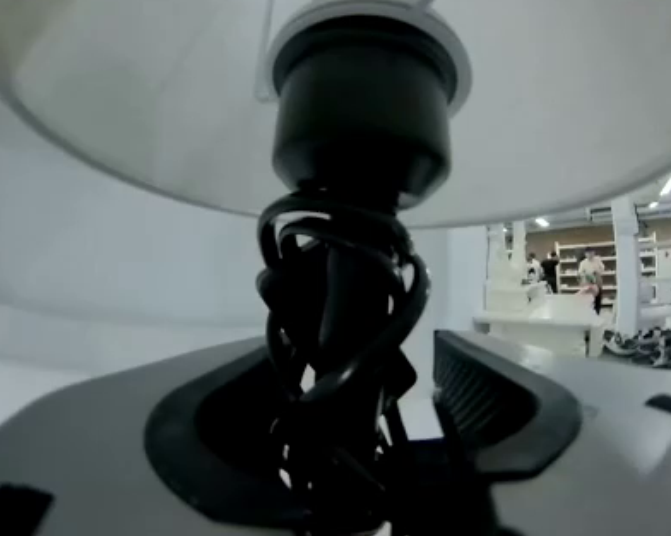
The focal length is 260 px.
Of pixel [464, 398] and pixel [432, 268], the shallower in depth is pixel [464, 398].
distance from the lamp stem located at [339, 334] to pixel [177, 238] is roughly 38.1cm
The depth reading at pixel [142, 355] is 34.1cm.
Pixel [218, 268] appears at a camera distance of 41.6cm.
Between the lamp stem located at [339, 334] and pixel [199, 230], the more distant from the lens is pixel [199, 230].
